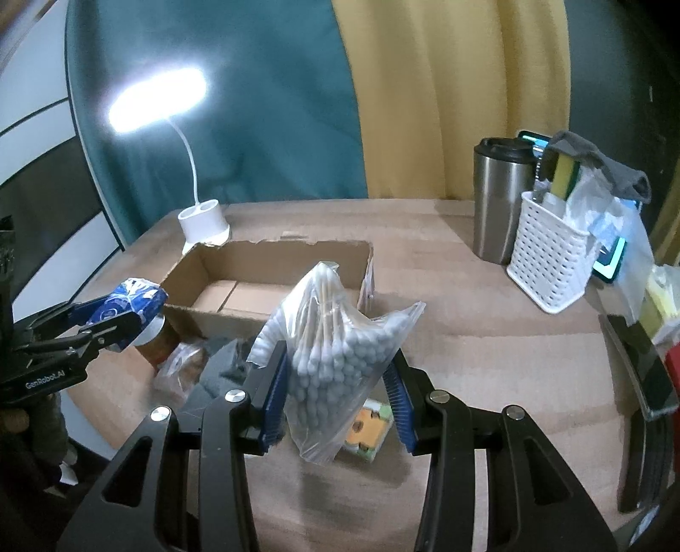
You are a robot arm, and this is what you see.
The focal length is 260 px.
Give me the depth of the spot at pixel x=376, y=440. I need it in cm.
16.3 cm, roughly.
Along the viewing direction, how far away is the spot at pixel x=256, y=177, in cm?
Depth: 56.1 cm.
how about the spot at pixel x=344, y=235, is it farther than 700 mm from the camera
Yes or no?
No
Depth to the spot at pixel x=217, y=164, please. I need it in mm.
Looks like 552 mm.
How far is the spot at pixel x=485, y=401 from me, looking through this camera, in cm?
Roughly 18.5 cm.
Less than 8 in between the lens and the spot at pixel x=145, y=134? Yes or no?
No
